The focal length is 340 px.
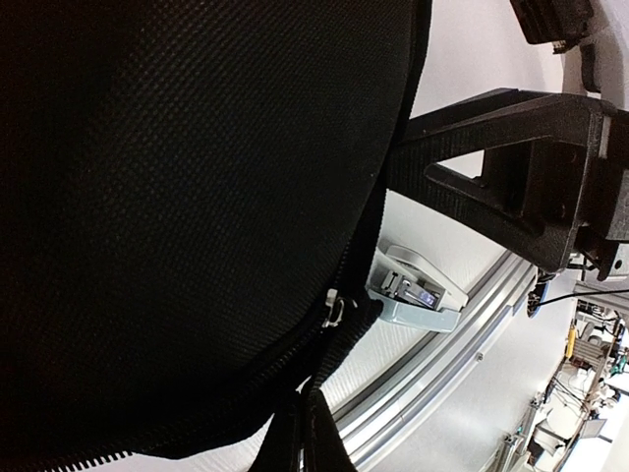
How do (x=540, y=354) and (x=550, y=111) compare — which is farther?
(x=540, y=354)

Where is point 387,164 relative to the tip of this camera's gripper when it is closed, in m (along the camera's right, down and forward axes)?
(0.028, -0.074, 0.019)

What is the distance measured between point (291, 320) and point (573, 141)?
0.113m

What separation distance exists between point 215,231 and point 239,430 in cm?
6.4

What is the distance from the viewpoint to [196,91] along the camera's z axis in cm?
6.6

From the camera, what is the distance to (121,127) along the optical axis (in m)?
0.060

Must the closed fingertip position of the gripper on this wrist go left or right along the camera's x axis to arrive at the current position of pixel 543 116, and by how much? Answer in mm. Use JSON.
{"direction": "right", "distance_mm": 79}

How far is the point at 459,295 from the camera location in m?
0.258

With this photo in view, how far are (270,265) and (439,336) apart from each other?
0.252 metres

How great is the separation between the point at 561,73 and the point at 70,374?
68.0cm

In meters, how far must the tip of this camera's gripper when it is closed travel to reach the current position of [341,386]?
0.163

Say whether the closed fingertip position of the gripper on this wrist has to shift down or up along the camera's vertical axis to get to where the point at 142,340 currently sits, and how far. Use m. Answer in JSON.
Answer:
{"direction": "up", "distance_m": 0.023}

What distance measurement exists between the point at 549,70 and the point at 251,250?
54.6cm

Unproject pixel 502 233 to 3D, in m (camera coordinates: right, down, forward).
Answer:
(0.071, 0.001, 0.108)

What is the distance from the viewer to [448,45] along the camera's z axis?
0.240 metres

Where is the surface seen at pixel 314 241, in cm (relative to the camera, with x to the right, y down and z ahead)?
(0.3, 0.3, 10.0)

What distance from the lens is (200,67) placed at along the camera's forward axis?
0.210 ft

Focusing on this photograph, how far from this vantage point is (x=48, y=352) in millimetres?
62

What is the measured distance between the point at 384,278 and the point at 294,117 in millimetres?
170

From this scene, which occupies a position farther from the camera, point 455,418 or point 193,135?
point 455,418

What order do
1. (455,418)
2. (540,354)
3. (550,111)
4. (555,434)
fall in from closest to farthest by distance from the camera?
(550,111), (455,418), (540,354), (555,434)

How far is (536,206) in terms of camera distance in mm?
105

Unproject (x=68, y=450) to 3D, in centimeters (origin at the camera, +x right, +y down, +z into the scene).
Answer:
(-6.6, 6.1, 6.2)

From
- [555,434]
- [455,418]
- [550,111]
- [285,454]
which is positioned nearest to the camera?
[285,454]

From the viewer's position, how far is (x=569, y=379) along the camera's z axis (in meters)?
2.348

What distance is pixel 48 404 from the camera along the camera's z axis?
0.063 meters

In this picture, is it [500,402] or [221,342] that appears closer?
[221,342]
